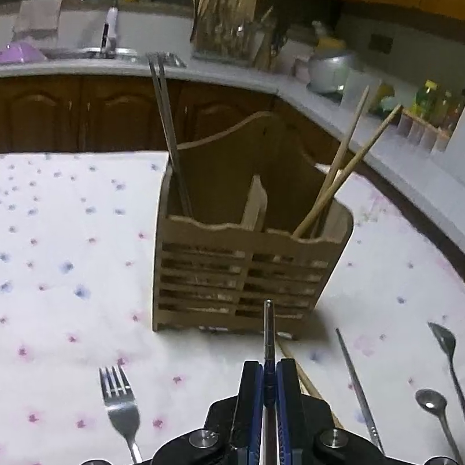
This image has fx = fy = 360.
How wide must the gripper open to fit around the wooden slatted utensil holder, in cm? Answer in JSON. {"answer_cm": 14.7}
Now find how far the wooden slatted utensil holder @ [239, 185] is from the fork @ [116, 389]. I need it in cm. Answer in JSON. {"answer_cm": 19.4}
